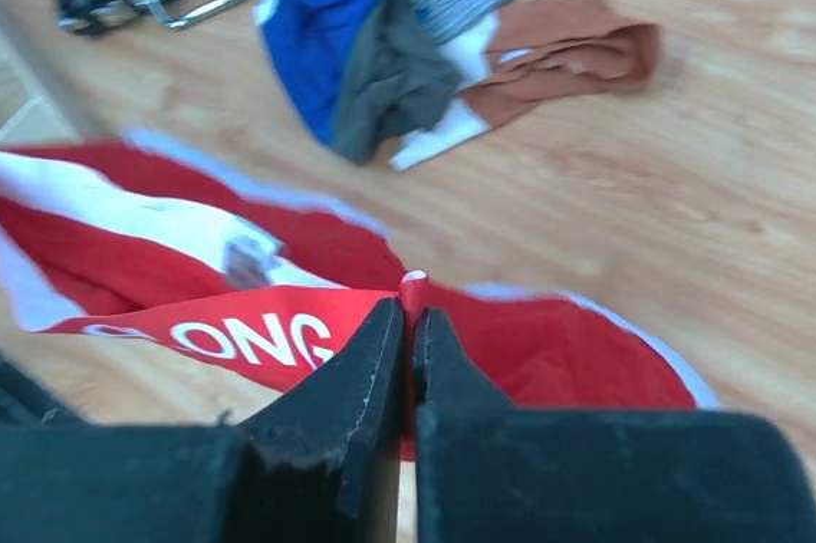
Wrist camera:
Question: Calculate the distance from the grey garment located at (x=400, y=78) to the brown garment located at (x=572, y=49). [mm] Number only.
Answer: 130

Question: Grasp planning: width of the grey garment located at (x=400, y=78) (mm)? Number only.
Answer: 85

